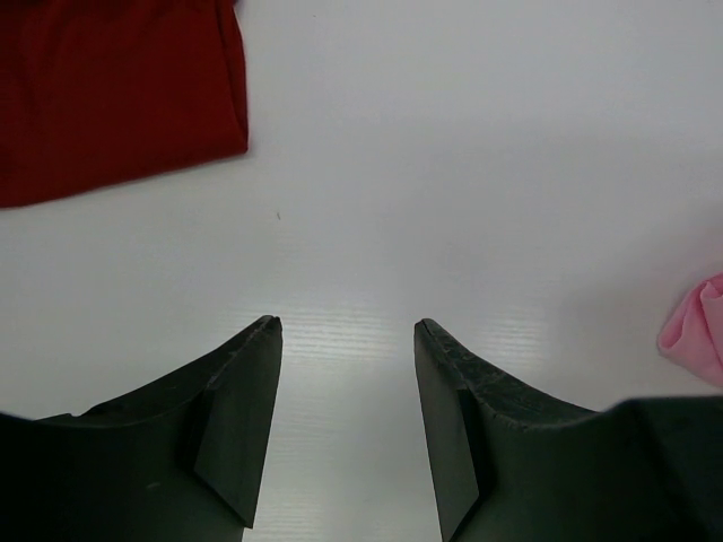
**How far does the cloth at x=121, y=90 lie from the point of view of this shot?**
Roughly 14.4 in

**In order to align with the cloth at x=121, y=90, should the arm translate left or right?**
Left

